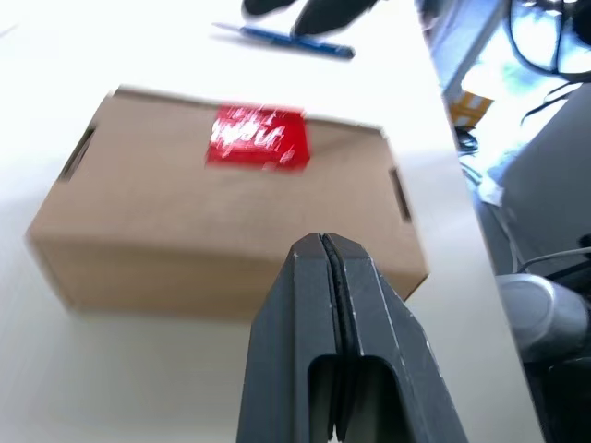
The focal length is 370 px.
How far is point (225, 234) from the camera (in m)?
0.15
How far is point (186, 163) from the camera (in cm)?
17.0
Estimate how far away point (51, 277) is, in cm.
15.6
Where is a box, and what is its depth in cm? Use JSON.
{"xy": [142, 228], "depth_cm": 14.3}
